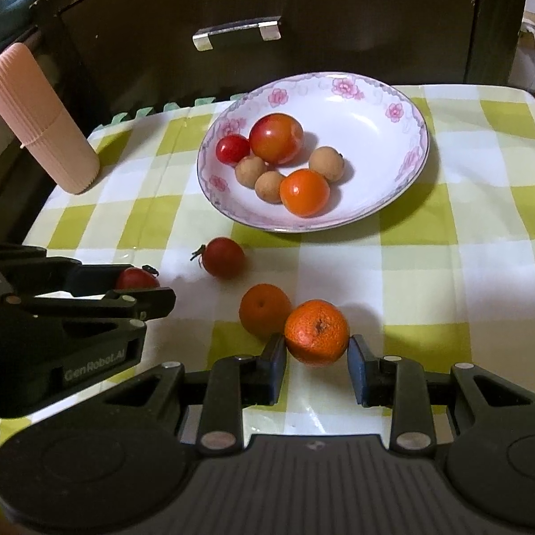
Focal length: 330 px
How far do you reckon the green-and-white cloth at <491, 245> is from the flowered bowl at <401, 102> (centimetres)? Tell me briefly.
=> The distance from the green-and-white cloth at <491, 245> to the flowered bowl at <401, 102> is 13.8 centimetres.
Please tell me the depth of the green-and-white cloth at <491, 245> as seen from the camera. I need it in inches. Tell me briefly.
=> From the lens, the green-and-white cloth at <491, 245> is about 8.4 inches away.
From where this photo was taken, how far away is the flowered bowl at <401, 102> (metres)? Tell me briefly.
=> The distance from the camera to the flowered bowl at <401, 102> is 0.250 metres.
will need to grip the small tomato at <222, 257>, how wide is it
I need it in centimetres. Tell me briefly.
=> The small tomato at <222, 257> measures 3.3 centimetres across.
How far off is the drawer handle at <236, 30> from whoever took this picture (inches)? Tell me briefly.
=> Along the camera's viewing axis, the drawer handle at <236, 30> is 9.9 inches out.
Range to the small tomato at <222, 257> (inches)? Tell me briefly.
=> The depth of the small tomato at <222, 257> is 8.6 inches.
